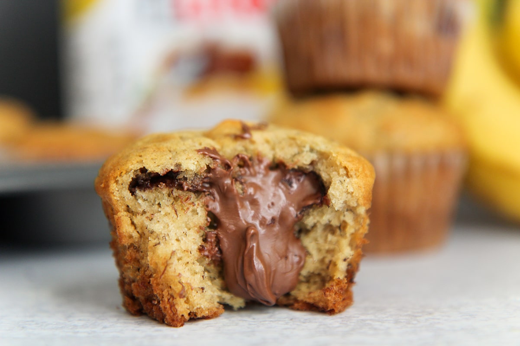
**Question:** Let me know the depth of the melted chocolate spread located at (x=250, y=221). No need to be exact.
**Answer:** 194 millimetres

**Question:** How far away from the viewer does the muffin in background located at (x=395, y=160) sit? No need to be exact.
**Answer:** 254 millimetres

**Question:** Width across the muffin located at (x=234, y=220), please. No need to be exact.
**Answer:** 64 millimetres

**Question:** need width of the muffin in background located at (x=395, y=160)
No need to be exact.
**Answer:** 60 millimetres

**Question:** Jaw opening for the melted chocolate spread located at (x=250, y=221)? No need to be exact.
**Answer:** 35 millimetres

**Question:** What's the camera depth reading for the muffin located at (x=234, y=220)? No need to be exact.
**Answer:** 194 millimetres

